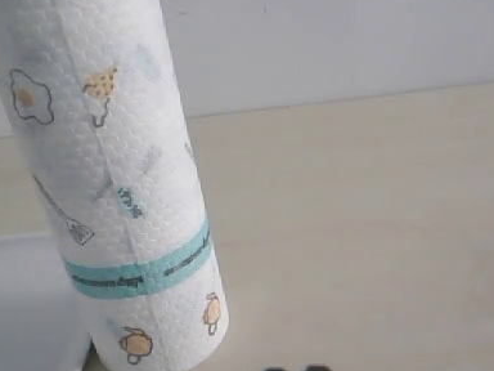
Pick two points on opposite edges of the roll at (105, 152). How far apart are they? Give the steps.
Physical span: about 7.8 cm
Edge pixels: (33, 180), (185, 122)
Span in the image = sqrt((185 - 33)^2 + (180 - 122)^2) = 163 px
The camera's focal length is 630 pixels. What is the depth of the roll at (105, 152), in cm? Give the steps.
Depth = focal length * physical span / span in the image = 630 * 7.8 / 163 = 30.1 cm
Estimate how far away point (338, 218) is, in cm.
49.7
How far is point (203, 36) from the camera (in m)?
0.646
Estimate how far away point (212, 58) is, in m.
0.659
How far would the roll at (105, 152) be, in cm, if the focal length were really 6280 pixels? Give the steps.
Depth = focal length * physical span / span in the image = 6280 * 7.8 / 163 = 300.5 cm
